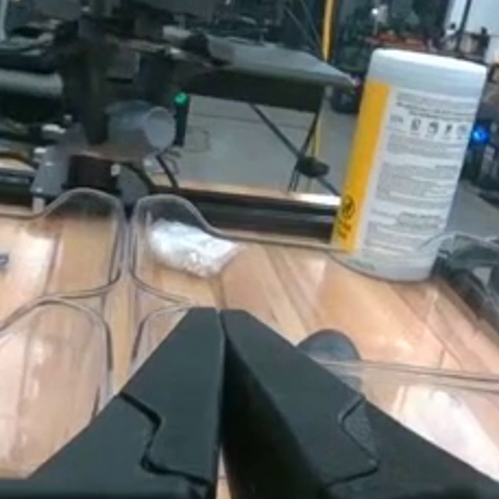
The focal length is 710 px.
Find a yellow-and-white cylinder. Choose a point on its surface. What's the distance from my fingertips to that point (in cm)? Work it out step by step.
Where the fingertips would meet: at (231, 337), depth ≈ 10.9 cm
Yellow-and-white cylinder: at (421, 92), depth ≈ 64.1 cm
Ahead = object depth − fingertip depth = 64.1 − 10.9 = 53.2 cm
Right of the fingertips ≈ 22.5 cm
Down from the fingertips ≈ -13.1 cm
Distance = √(ahead² + right² + down²) = √(53.2² + 22.5² + (-13.1)²) = 59.2 cm
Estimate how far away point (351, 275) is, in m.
0.695
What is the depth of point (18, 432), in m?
0.355
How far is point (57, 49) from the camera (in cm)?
52.1
